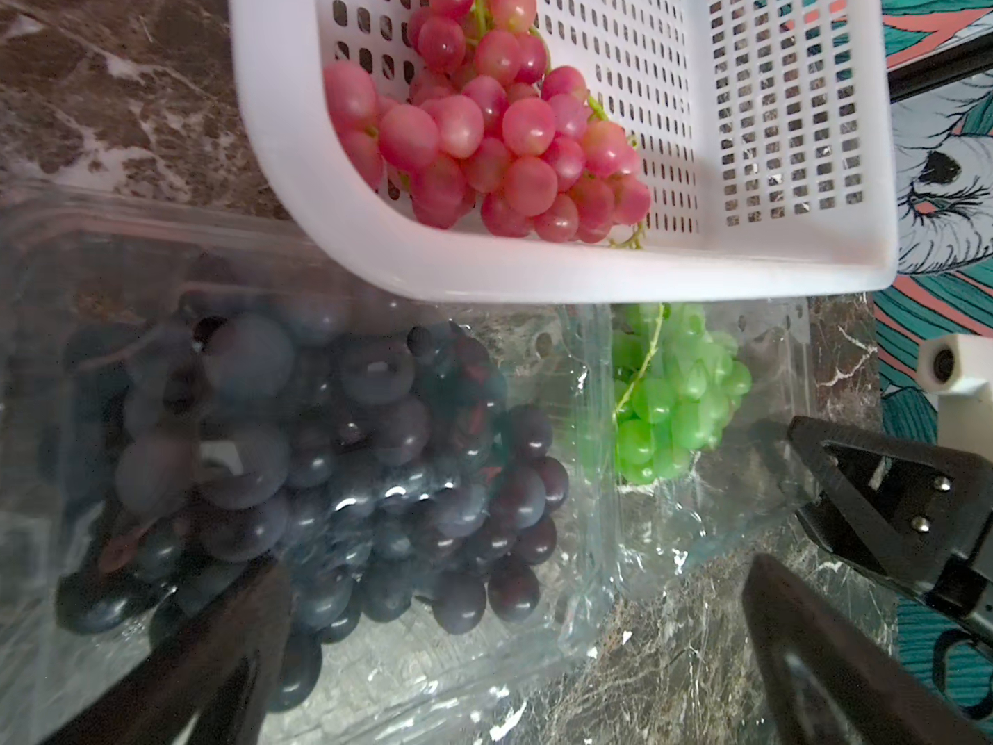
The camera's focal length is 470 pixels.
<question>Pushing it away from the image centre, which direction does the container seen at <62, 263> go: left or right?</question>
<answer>left</answer>
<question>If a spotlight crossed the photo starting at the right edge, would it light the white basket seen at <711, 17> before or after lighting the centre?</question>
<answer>before</answer>
